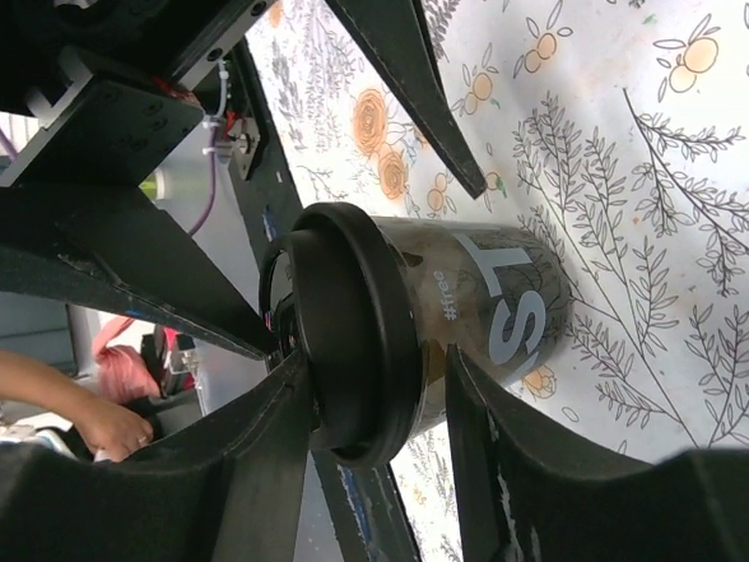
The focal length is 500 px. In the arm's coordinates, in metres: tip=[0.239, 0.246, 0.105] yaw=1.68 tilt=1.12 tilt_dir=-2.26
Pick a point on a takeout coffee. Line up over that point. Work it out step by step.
Takeout coffee: pixel (488, 305)
Where the gripper would land: (509, 334)
Error right in the image ≈ 0.003 m
Error up in the image ≈ 0.013 m
Image right, in the arm's axes = (cos(yaw), sin(yaw)) = (cos(1.68), sin(1.68)) = (-0.109, 0.994)
Image up, in the arm's axes = (-sin(yaw), cos(yaw)) = (-0.994, -0.109)
Move = error right × image right + error up × image up = 0.003 × (-0.109, 0.994) + 0.013 × (-0.994, -0.109) = (-0.013, 0.002) m
Goal = tip + move = (0.239, 0.246) + (-0.013, 0.002) = (0.226, 0.248) m
Length of the move = √((-0.013)² + 0.002²) = 0.013 m
Lined up before the move (within 0.02 m)? 0.013 < 0.02, so yes
